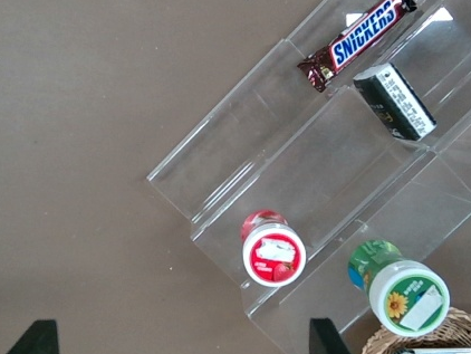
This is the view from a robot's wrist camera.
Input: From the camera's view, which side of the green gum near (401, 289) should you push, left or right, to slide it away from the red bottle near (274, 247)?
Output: left
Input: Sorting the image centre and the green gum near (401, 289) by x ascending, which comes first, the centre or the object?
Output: the centre
